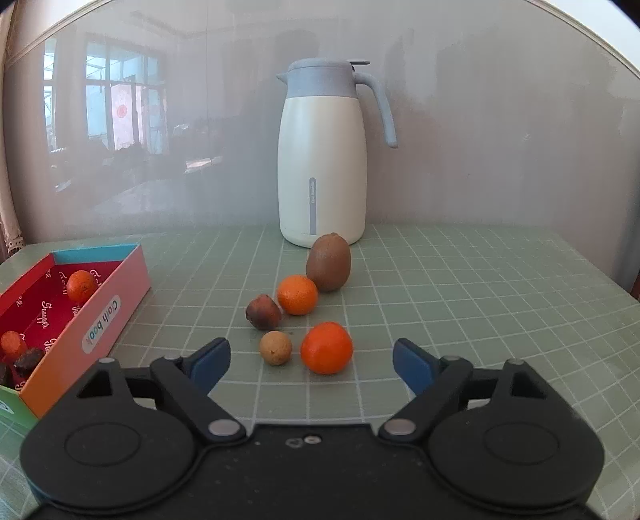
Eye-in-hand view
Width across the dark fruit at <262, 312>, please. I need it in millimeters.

Just about 30mm.

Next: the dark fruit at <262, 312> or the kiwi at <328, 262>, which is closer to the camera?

The dark fruit, by the look of it.

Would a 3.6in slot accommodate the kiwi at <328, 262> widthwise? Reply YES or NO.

YES

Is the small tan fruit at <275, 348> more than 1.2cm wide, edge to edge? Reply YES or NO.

YES

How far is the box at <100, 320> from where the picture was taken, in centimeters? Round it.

The camera is 21cm from the box at <100, 320>.

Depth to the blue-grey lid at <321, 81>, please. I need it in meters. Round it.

Close to 0.32m.

